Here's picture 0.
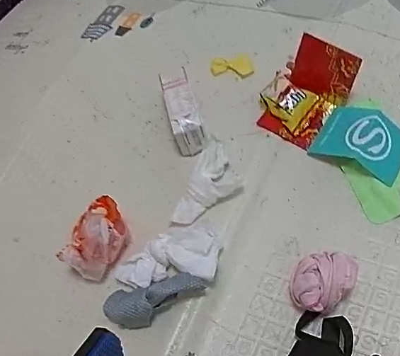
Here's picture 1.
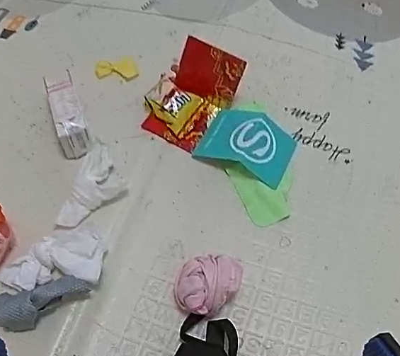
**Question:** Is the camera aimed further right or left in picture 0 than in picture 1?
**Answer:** left

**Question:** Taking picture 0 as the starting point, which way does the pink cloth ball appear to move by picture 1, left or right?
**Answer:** left

